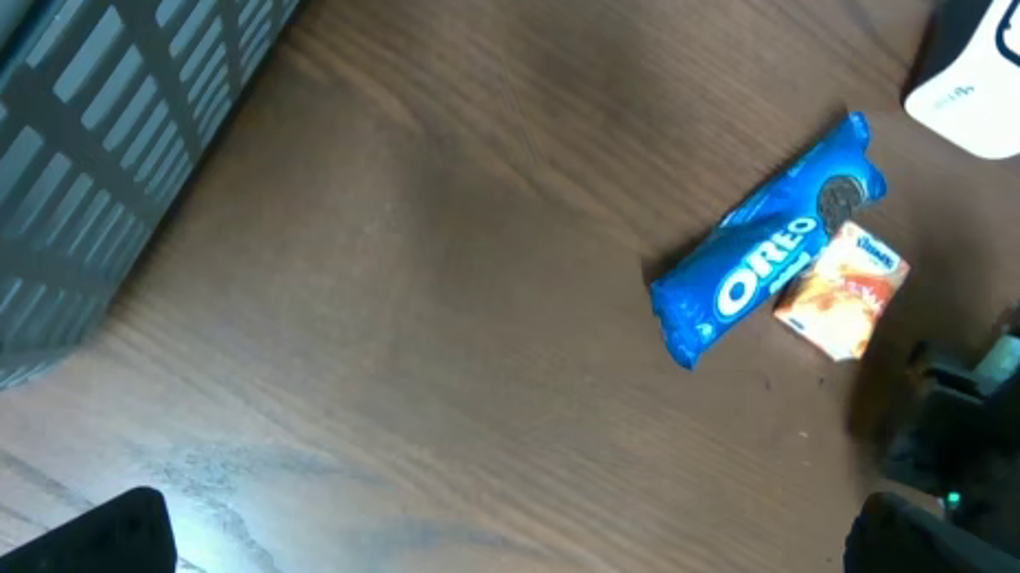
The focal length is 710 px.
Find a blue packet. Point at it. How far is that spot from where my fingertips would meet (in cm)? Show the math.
Where the fingertips would meet: pixel (498, 531), depth: about 9.5 cm
Blue packet: pixel (767, 243), depth: about 40.9 cm
Ahead = object depth - fingertip depth = 40.9 - 9.5 = 31.4 cm
Right of the fingertips: about 15.2 cm
Down from the fingertips: about -5.4 cm
Total distance = sqrt(ahead^2 + right^2 + down^2) = sqrt(31.4^2 + 15.2^2 + (-5.4)^2) = 35.3 cm
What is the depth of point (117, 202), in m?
0.27
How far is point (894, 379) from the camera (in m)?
0.46
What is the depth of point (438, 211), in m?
0.40
